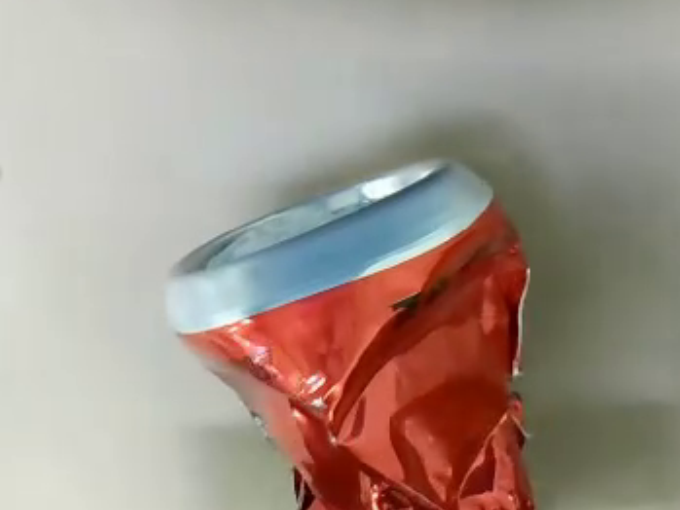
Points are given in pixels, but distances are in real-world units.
How far is point (75, 359) located from point (164, 384)?
Answer:
0.9 in.
How far does the camera sit from the red can seen at (390, 425)?
Answer:
3.9 in.
Compute the depth of point (326, 148) in camera coordinates.
Answer:
5.7 in.
